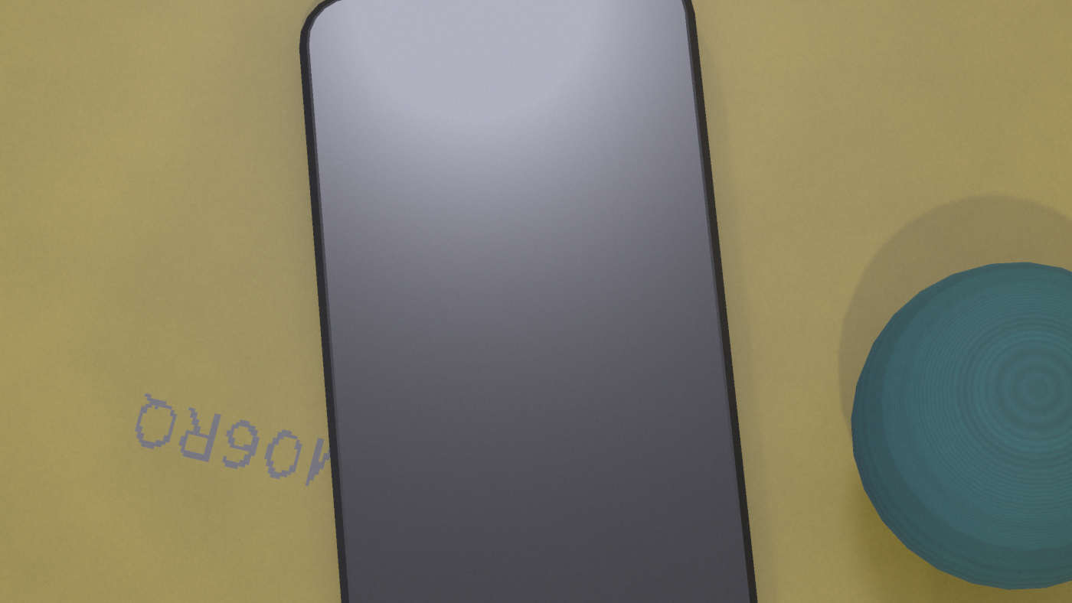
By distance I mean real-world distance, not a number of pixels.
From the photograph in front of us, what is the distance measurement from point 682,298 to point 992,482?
3.09 inches

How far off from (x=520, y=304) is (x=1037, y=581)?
10.7cm

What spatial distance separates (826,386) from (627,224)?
4.7 centimetres

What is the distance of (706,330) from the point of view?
0.622 m

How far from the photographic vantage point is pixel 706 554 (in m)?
0.612

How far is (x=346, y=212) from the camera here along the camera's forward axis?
0.628m

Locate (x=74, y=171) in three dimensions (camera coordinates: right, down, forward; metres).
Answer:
(-0.086, -0.024, 0.639)

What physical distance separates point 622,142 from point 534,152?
1.6cm

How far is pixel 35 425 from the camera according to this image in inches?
24.70

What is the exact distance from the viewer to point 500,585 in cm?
61.1

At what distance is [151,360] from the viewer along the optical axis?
2.068 feet

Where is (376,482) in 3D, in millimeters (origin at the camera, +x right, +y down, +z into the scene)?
(-29, 32, 616)

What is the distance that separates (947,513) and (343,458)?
0.111 m

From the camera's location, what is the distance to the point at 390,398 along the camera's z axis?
24.39 inches

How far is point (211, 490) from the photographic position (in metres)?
0.624

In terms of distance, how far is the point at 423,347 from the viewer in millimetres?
622

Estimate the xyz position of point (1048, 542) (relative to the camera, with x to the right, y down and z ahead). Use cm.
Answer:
(8.6, 4.0, 57.6)

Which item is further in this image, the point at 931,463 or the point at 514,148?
the point at 514,148

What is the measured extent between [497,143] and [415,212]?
0.065ft

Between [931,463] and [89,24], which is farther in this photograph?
[89,24]
